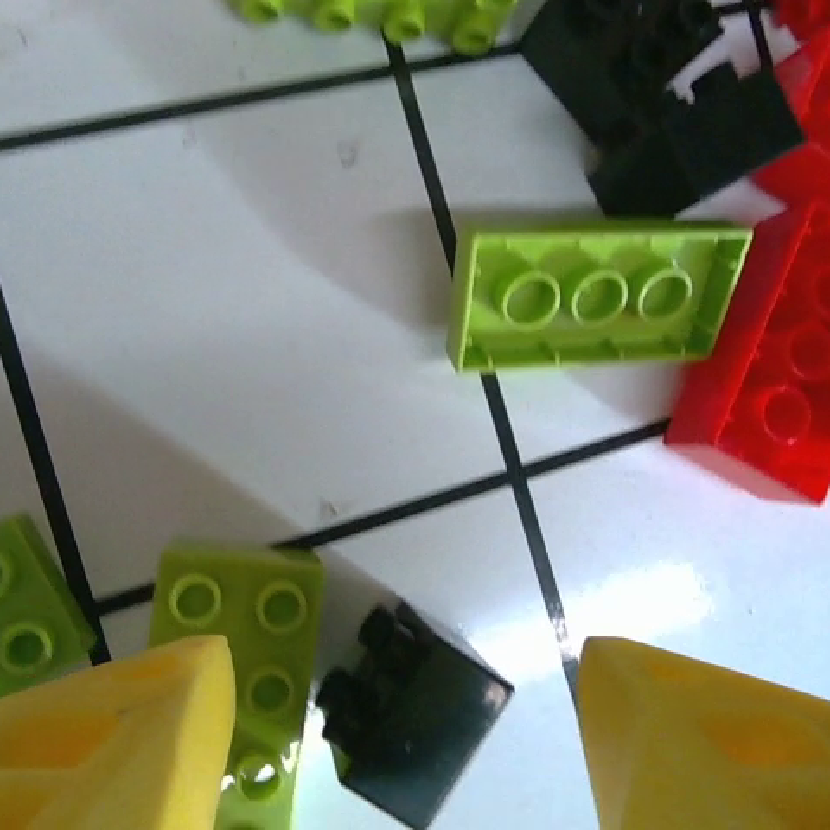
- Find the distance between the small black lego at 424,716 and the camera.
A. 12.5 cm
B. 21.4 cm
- A. 12.5 cm
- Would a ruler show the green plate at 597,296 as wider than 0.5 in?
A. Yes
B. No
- A. Yes
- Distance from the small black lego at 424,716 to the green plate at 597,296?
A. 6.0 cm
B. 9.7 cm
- B. 9.7 cm
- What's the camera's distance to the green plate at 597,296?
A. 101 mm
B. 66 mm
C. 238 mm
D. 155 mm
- D. 155 mm
